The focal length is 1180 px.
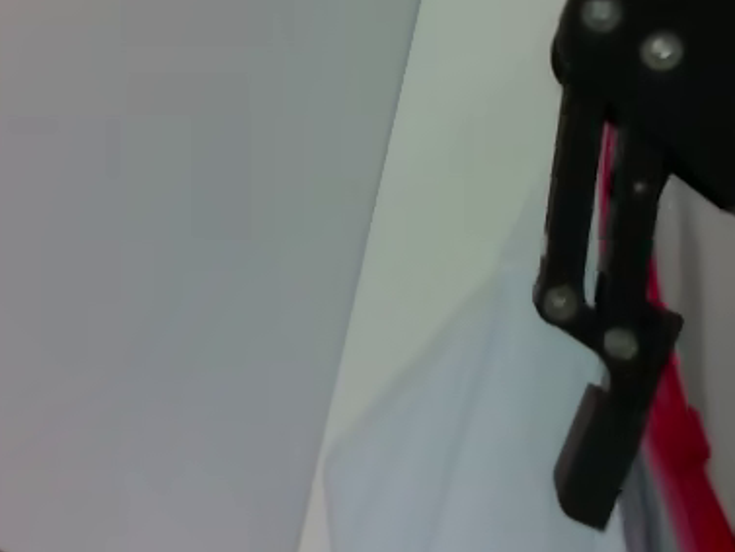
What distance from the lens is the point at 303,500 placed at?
1.475 feet

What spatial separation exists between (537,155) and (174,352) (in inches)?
5.83

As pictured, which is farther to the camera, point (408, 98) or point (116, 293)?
point (408, 98)

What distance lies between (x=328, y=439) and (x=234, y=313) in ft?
0.20

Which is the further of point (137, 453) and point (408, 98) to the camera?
point (408, 98)

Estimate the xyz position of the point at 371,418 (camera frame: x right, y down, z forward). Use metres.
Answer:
(0.001, 0.052, 0.440)

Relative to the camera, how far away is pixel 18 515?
380 mm

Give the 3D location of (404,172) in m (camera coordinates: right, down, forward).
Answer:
(0.016, -0.044, 0.503)

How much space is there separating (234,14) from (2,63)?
106 mm

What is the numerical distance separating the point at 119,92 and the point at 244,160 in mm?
57

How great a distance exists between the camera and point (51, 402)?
396 mm

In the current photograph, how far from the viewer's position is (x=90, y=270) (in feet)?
1.36

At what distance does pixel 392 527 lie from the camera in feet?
1.29

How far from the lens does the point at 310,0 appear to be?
1.687ft

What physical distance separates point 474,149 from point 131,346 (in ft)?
0.50

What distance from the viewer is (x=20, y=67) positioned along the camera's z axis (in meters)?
0.42

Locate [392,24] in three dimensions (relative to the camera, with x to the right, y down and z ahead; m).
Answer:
(0.012, -0.116, 0.544)

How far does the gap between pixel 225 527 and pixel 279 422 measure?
0.04 meters

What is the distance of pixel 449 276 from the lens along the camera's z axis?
437 millimetres

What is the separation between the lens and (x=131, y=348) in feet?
1.37
